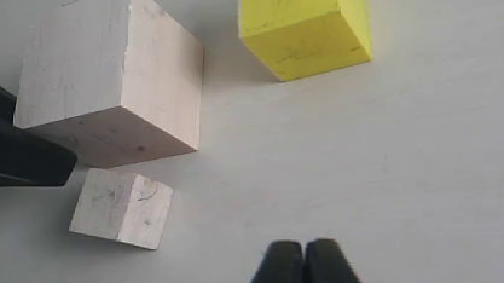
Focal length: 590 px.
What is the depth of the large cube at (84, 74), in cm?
36.1
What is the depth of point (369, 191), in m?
0.332
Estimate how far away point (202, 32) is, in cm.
42.8
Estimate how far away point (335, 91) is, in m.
0.365
